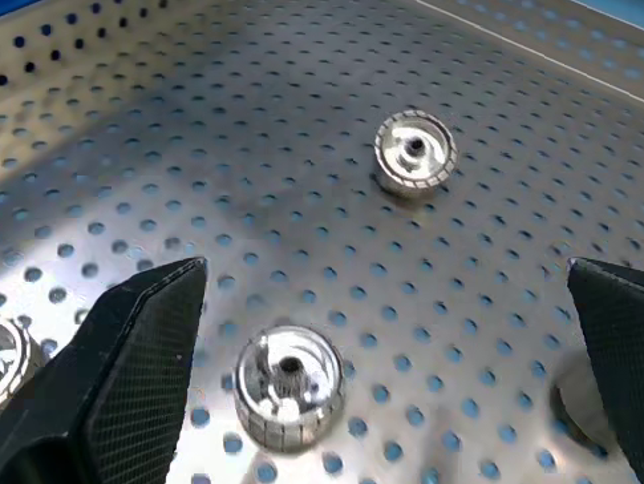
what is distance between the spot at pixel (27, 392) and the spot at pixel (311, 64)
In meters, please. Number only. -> 0.286
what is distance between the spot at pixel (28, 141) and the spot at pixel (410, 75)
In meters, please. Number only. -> 0.220
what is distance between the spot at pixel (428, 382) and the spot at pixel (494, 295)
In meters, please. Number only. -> 0.052
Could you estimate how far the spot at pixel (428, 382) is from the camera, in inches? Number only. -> 7.9
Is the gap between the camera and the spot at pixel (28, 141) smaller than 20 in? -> Yes.
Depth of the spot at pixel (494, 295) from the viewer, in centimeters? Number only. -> 22.6
